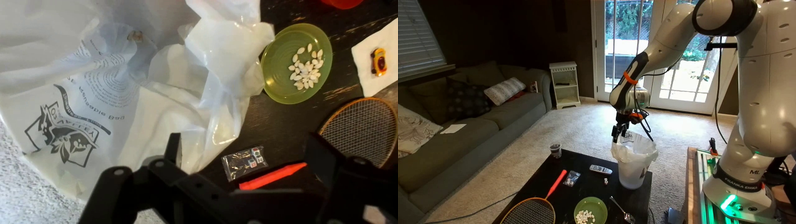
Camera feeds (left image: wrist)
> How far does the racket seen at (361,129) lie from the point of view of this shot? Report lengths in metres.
approx. 0.669 m
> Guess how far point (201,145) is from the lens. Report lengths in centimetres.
approx. 19.8 cm
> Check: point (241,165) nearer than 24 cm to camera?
no
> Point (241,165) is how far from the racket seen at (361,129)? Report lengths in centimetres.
approx. 37.9 cm
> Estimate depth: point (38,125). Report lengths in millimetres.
approx. 189 mm
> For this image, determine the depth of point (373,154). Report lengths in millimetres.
approx. 714 mm
